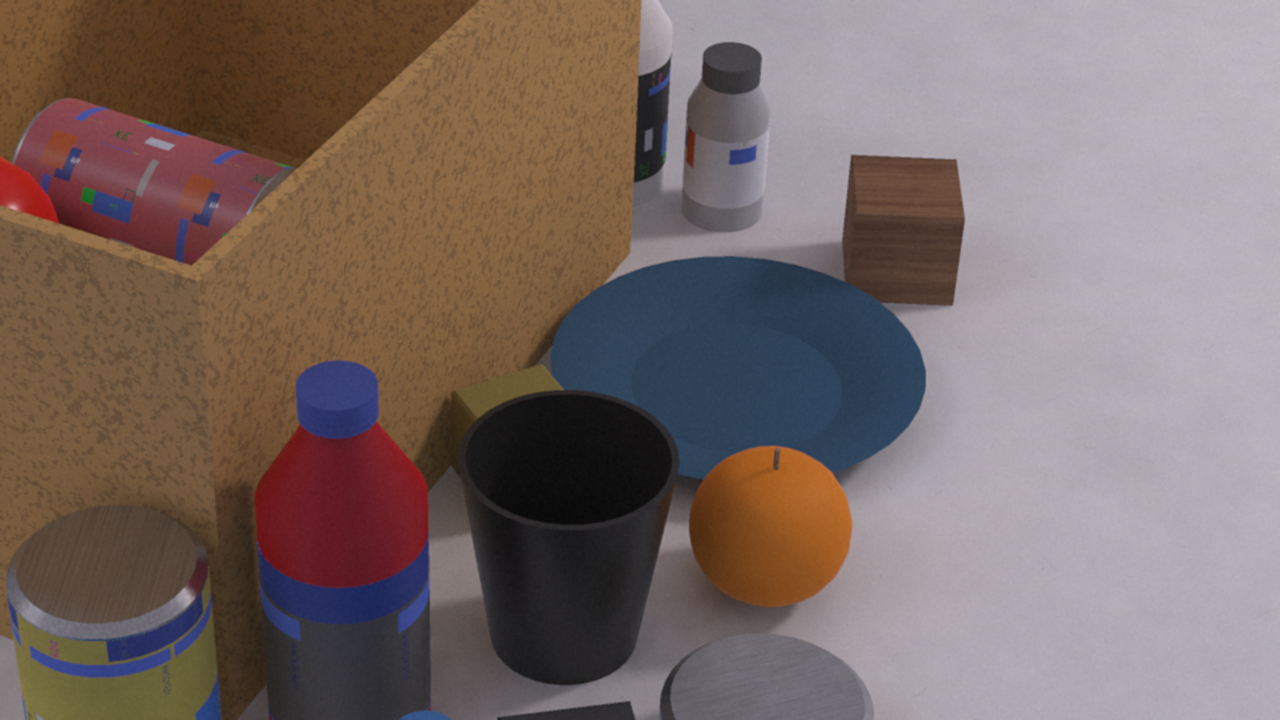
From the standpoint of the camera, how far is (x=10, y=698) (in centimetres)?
104.3

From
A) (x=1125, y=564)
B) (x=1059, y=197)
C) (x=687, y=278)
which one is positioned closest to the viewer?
(x=1125, y=564)

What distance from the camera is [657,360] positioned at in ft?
4.054

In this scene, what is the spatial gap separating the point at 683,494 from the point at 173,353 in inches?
12.07

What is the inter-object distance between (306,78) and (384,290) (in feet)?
1.038

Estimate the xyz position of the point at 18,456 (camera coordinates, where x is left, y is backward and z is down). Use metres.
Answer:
(0.243, -1.001, 0.038)

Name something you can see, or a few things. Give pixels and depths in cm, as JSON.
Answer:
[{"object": "block", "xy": [903, 228], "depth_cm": 126.0}, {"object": "cup", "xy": [566, 574], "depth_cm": 101.1}]

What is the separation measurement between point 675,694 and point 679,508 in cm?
15.9

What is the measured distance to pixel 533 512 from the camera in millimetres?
1085

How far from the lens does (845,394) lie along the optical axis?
1219 millimetres

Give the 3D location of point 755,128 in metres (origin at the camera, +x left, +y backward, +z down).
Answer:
(-0.059, -1.300, -0.118)

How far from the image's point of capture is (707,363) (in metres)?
1.235

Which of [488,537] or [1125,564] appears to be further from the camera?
[1125,564]

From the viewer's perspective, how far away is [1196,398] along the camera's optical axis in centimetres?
123.5

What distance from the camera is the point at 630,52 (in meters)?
1.233

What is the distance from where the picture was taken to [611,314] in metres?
1.248

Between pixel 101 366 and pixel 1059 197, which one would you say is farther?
pixel 1059 197

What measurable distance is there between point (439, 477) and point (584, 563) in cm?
17.3
